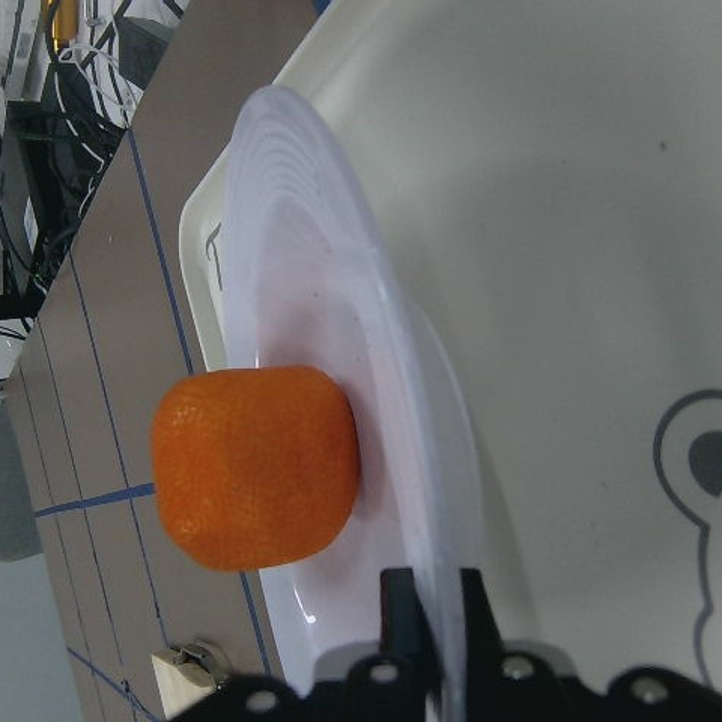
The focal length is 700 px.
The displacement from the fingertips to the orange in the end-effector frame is 0.053 m left, 0.023 m up and 0.070 m forward.
